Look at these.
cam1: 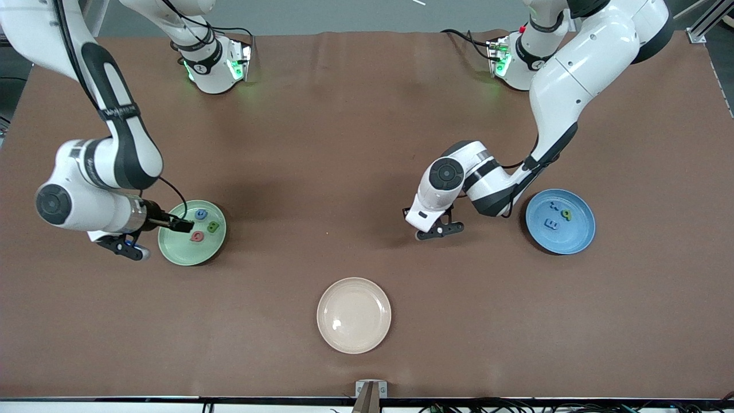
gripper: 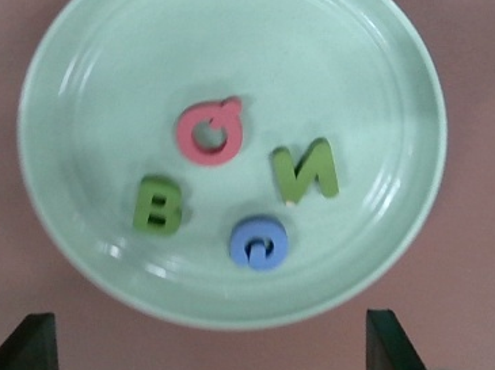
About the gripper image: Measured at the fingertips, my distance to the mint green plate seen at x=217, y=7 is fourteen centimetres.
